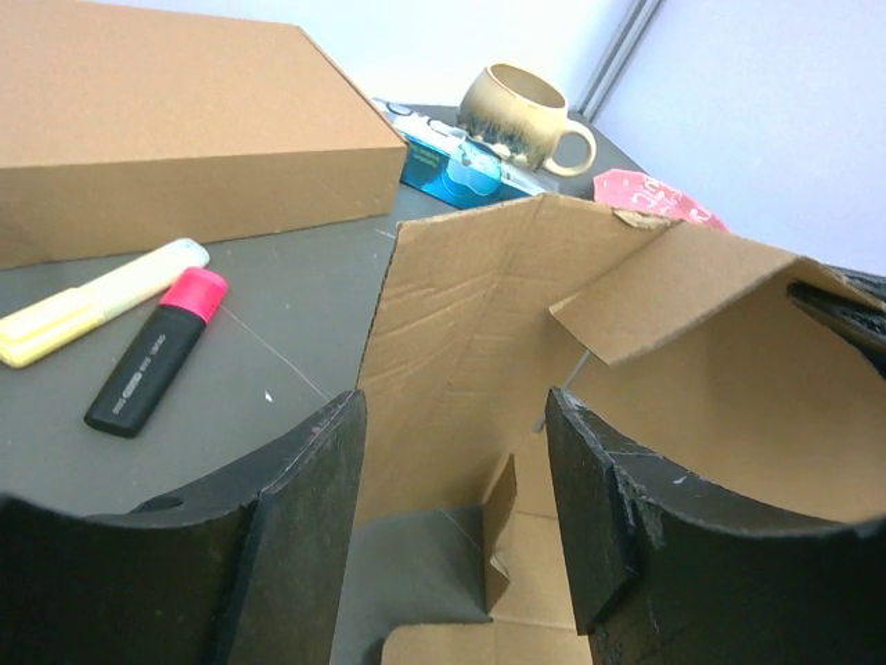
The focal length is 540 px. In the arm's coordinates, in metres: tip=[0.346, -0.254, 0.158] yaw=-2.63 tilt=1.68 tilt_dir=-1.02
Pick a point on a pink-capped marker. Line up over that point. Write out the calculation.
Pink-capped marker: at (158, 352)
Where the gripper would land: (345, 592)
Offset right in the picture ≈ -0.114 m
Offset up in the picture ≈ 0.094 m
Picture right, in the arm's axes = (cos(yaw), sin(yaw)) = (cos(-2.63), sin(-2.63)) = (-0.872, -0.490)
Picture up, in the arm's axes = (-sin(yaw), cos(yaw)) = (0.490, -0.872)
Move = offset right × picture right + offset up × picture up = -0.114 × (-0.872, -0.490) + 0.094 × (0.490, -0.872) = (0.145, -0.026) m
Goal = tip + move = (0.346, -0.254) + (0.145, -0.026) = (0.491, -0.280) m
Length of the move = √(0.145² + (-0.026)²) = 0.147 m
Lined up already (within 0.02 m)? 0.147 ≥ 0.02, so no
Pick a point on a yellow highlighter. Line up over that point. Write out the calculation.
Yellow highlighter: at (53, 322)
Where the gripper would land: (345, 592)
Offset right in the picture ≈ -0.163 m
Offset up in the picture ≈ 0.095 m
Picture right, in the arm's axes = (cos(yaw), sin(yaw)) = (cos(-2.63), sin(-2.63)) = (-0.872, -0.490)
Picture up, in the arm's axes = (-sin(yaw), cos(yaw)) = (0.490, -0.872)
Move = offset right × picture right + offset up × picture up = -0.163 × (-0.872, -0.490) + 0.095 × (0.490, -0.872) = (0.189, -0.003) m
Goal = tip + move = (0.346, -0.254) + (0.189, -0.003) = (0.535, -0.257) m
Length of the move = √(0.189² + (-0.003)²) = 0.189 m
Lined up already (within 0.02 m)? 0.189 ≥ 0.02, so no
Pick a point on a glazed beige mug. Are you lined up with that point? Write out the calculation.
Glazed beige mug: at (512, 111)
Where the gripper would land: (345, 592)
Offset right in the picture ≈ 0.071 m
Offset up in the picture ≈ 0.389 m
Picture right, in the arm's axes = (cos(yaw), sin(yaw)) = (cos(-2.63), sin(-2.63)) = (-0.872, -0.490)
Picture up, in the arm's axes = (-sin(yaw), cos(yaw)) = (0.490, -0.872)
Move = offset right × picture right + offset up × picture up = 0.071 × (-0.872, -0.490) + 0.389 × (0.490, -0.872) = (0.129, -0.374) m
Goal = tip + move = (0.346, -0.254) + (0.129, -0.374) = (0.475, -0.628) m
Length of the move = √(0.129² + (-0.374)²) = 0.396 m
Lined up (within 0.02 m)? 0.396 ≥ 0.02, so no
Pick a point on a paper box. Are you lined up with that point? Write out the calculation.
Paper box: at (158, 128)
Where the gripper would land: (345, 592)
Offset right in the picture ≈ -0.158 m
Offset up in the picture ≈ 0.210 m
Picture right, in the arm's axes = (cos(yaw), sin(yaw)) = (cos(-2.63), sin(-2.63)) = (-0.872, -0.490)
Picture up, in the arm's axes = (-sin(yaw), cos(yaw)) = (0.490, -0.872)
Move = offset right × picture right + offset up × picture up = -0.158 × (-0.872, -0.490) + 0.210 × (0.490, -0.872) = (0.241, -0.106) m
Goal = tip + move = (0.346, -0.254) + (0.241, -0.106) = (0.587, -0.360) m
Length of the move = √(0.241² + (-0.106)²) = 0.263 m
Lined up (within 0.02 m)? 0.263 ≥ 0.02, so no
